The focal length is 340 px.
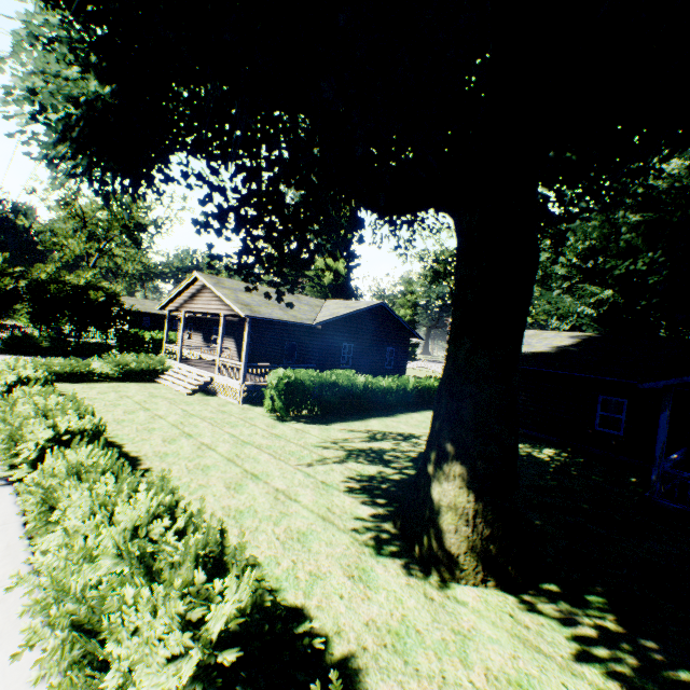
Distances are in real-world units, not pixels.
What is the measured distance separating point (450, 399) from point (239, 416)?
36.6ft

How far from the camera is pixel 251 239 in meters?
7.87

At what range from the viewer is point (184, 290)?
862 inches

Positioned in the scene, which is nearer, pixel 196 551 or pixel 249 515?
pixel 196 551

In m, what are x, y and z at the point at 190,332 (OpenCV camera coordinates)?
(-14.63, -1.17, 32.62)

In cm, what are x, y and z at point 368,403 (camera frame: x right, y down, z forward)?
(129, 327, 1917)

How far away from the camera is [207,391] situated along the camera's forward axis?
1956cm

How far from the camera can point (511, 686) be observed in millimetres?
4191

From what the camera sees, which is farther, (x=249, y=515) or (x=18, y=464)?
(x=18, y=464)

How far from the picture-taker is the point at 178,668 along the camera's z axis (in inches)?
113

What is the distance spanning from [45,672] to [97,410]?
40.3 feet

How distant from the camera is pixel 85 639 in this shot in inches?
127

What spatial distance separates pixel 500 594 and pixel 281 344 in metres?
19.2

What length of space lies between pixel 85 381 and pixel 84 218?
3201cm

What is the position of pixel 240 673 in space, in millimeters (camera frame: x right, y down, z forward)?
(-948, 2992, 3145)

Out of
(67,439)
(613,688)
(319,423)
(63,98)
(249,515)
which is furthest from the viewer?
(319,423)

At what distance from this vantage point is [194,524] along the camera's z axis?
487 centimetres

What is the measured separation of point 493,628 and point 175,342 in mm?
35782

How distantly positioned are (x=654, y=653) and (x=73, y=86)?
12.2 metres

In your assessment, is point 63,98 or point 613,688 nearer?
point 613,688

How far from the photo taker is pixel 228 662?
2908 millimetres

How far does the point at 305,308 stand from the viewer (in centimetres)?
2225

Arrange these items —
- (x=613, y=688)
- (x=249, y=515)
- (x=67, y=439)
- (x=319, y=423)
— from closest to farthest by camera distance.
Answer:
(x=613, y=688)
(x=249, y=515)
(x=67, y=439)
(x=319, y=423)
